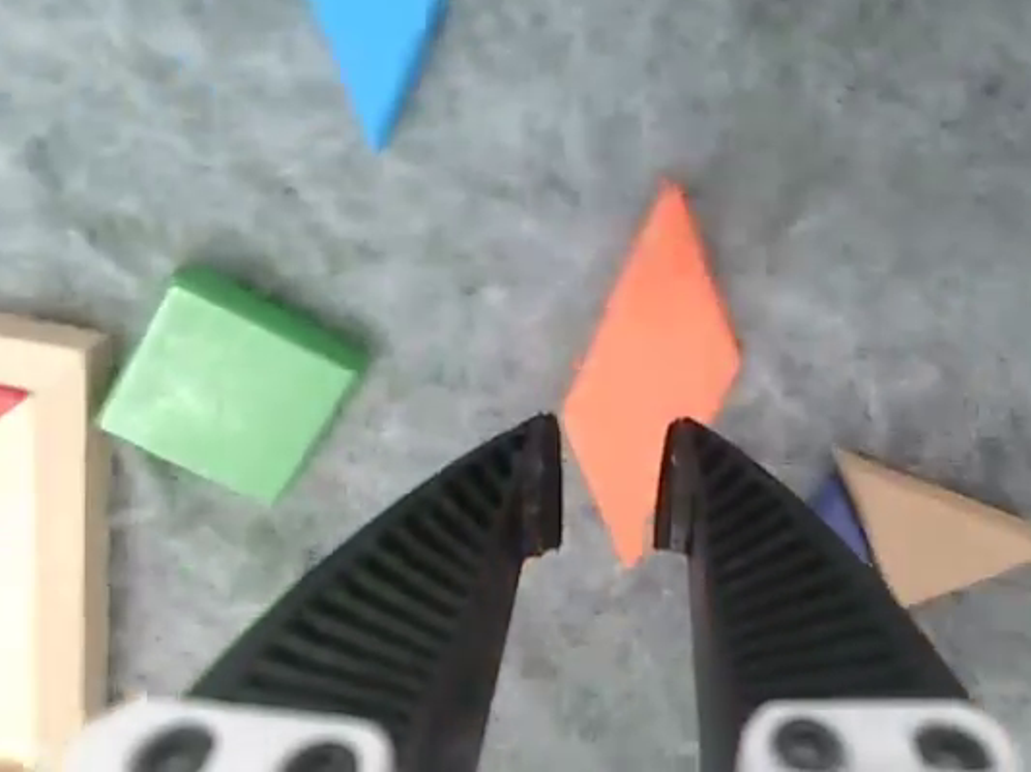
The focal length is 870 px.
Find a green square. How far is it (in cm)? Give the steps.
Pixel: (235, 384)
Opposite edges: (143, 340), (320, 436)
Apparent size = sqrt((320 - 143)^2 + (436 - 340)^2) = 201 px
Physical size: about 3.6 cm
Depth = focal length * physical size / apparent size = 870 * 3.6 / 201 = 15.6 cm
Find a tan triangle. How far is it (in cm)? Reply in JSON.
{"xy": [941, 540], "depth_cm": 17.5}
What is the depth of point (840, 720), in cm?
7.5
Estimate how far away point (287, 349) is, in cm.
16.1
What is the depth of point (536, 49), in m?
0.154
